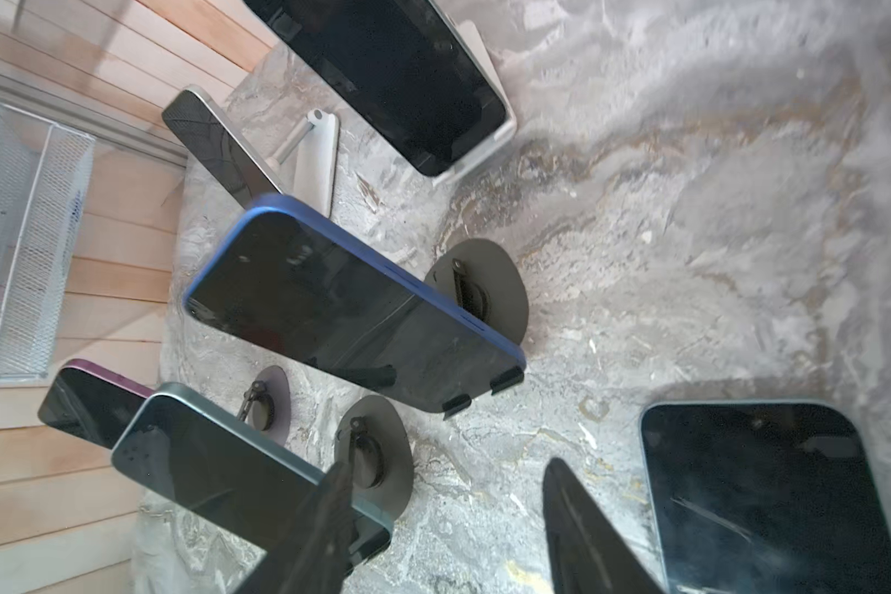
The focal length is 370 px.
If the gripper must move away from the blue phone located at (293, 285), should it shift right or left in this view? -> right
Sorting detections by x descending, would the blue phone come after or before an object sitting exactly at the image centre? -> after
